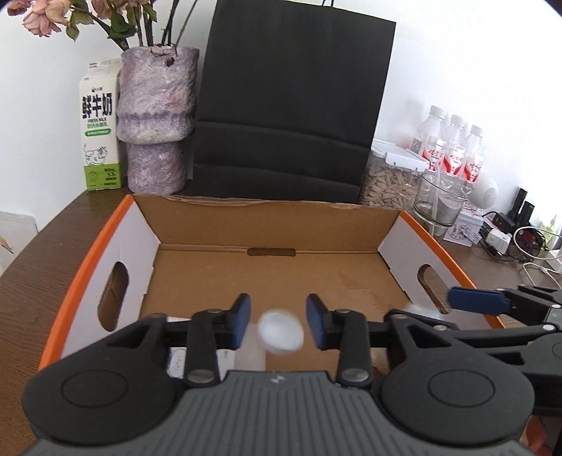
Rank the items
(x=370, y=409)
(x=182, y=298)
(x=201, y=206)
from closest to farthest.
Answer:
(x=370, y=409), (x=182, y=298), (x=201, y=206)

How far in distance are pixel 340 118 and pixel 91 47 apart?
51.2 cm

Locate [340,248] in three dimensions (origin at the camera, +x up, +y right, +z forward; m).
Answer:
(-0.017, 0.081, 0.335)

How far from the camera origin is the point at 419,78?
0.386 meters

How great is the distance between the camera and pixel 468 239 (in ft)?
1.358

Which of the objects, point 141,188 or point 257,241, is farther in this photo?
point 141,188

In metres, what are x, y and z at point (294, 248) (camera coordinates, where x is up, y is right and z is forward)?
(-0.017, 0.019, 0.322)

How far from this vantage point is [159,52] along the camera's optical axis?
0.858ft

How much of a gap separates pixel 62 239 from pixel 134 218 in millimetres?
152

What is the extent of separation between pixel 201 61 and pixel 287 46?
5.99 inches

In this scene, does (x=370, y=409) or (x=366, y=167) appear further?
(x=366, y=167)

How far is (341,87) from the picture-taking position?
30.9 centimetres

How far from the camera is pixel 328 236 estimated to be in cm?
32.0

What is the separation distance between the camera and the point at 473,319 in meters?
0.185

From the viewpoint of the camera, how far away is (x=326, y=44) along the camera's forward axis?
0.921ft

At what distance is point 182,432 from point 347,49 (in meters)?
0.394

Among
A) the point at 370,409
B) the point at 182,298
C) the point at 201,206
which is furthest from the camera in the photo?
the point at 201,206

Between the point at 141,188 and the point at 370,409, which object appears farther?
the point at 141,188

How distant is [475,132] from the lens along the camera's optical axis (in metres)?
0.408

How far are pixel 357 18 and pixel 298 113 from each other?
171mm

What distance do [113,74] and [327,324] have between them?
0.455 metres

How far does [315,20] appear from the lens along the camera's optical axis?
0.868 feet

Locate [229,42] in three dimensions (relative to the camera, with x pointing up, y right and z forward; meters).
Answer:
(0.259, -0.066, 0.278)
